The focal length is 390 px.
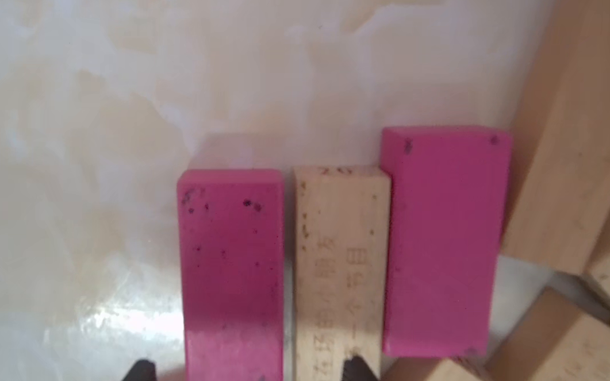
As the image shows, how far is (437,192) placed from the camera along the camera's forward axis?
0.11m

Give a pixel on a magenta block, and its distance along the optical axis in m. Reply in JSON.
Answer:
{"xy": [230, 268], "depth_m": 0.108}

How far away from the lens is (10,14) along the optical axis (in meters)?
0.10

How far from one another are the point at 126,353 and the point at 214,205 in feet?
0.21

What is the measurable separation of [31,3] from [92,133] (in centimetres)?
3.8

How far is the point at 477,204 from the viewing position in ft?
0.37

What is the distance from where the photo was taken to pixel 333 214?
110mm

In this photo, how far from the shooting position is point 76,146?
0.353 feet

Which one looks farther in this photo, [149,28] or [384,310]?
[384,310]

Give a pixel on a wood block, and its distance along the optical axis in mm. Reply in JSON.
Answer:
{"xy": [340, 268], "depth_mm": 115}

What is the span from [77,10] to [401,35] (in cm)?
9.2

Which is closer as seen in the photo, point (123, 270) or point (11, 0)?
point (11, 0)

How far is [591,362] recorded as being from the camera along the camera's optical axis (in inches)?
5.14

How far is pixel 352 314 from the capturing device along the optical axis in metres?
0.12

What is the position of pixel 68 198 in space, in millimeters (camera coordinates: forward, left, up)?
(111, 74, -2)

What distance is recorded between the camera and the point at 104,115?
106 millimetres

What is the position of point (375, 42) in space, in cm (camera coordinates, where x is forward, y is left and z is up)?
(11.2, -1.9, 4.0)

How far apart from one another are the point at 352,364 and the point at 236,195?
0.05 metres
